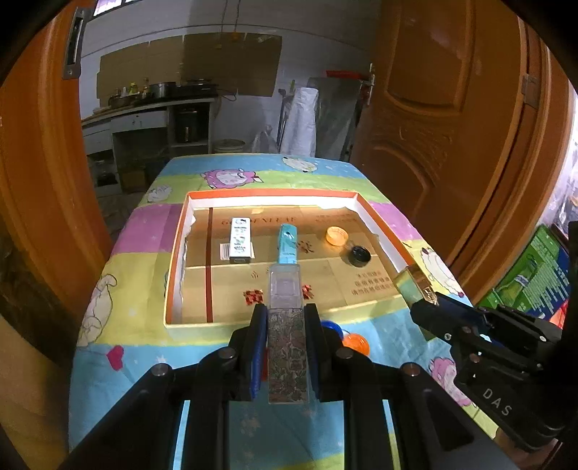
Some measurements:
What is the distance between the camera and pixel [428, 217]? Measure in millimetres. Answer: 633 millimetres
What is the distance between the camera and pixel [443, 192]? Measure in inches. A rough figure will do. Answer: 22 inches
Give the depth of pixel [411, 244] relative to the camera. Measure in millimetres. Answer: 355 millimetres
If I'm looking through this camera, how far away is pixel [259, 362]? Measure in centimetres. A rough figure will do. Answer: 8 centimetres
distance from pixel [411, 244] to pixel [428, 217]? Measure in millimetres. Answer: 391 millimetres
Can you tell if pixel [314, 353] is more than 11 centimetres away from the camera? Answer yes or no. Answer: no
